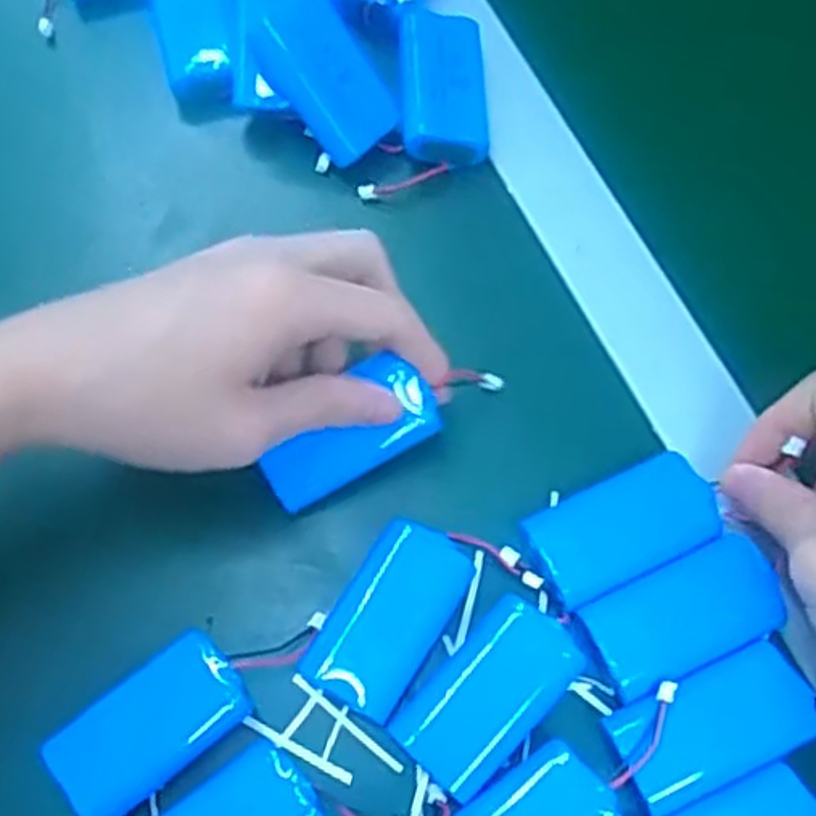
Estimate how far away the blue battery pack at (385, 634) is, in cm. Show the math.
Edges: (444, 532), (337, 701)
Actual span ≈ 7.3 cm
Span in pixels = √((444 − 337)² + (701 − 532)²) = 200 px
Focal length ≈ 1000 px
Distance = focal length × actual span / span in pixels = 1000 × 7.3 / 200 = 36.5 cm
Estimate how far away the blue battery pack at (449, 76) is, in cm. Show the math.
Edges: (442, 13), (446, 164)
Actual span ≈ 6.6 cm
Span in pixels = √((446 − 442)² + (164 − 13)²) = 151 px
Distance = focal length × actual span / span in pixels = 1000 × 6.6 / 151 = 43.7 cm
